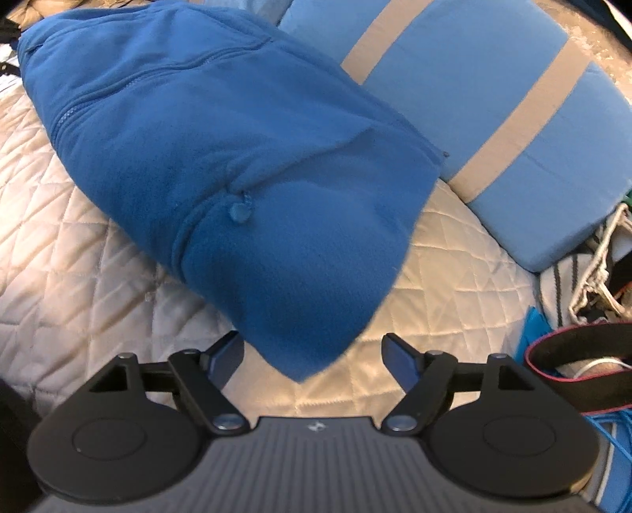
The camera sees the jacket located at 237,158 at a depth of 17.5 cm.
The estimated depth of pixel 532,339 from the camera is 28.9 cm.
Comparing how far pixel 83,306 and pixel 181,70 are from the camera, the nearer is pixel 83,306.
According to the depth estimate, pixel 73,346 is 13.7 cm from the camera.
